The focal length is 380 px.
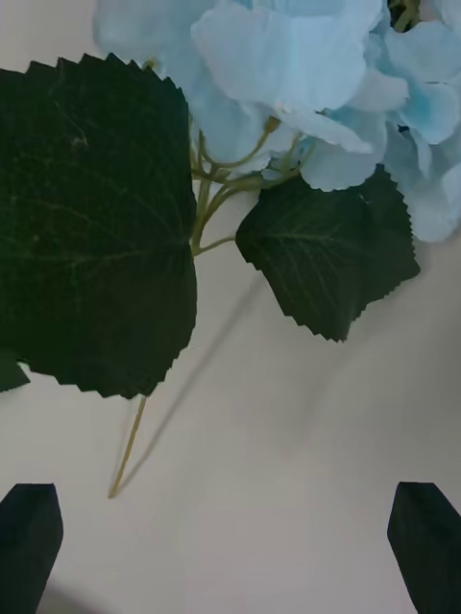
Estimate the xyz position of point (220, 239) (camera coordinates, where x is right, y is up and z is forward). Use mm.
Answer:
(-5, 44, 243)

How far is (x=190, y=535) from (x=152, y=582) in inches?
1.94

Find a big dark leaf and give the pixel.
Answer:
(91, 222)

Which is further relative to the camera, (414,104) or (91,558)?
(91,558)

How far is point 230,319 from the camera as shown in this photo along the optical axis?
247 mm

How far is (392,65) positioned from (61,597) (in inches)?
15.59

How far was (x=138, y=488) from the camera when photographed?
266 millimetres

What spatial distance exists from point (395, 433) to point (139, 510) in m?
0.185

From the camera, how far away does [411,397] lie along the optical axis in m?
0.237

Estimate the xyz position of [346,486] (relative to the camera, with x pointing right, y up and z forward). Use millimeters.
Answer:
(78, -119, 248)

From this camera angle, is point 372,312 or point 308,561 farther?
point 308,561

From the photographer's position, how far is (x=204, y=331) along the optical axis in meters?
0.250

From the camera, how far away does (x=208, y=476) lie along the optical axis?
259 millimetres

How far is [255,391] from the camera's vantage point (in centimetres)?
24.9

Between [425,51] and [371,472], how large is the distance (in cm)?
23.3

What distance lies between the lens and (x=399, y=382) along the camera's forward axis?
0.779ft

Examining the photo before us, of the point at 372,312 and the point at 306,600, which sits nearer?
the point at 372,312

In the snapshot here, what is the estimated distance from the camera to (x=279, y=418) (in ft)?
0.817
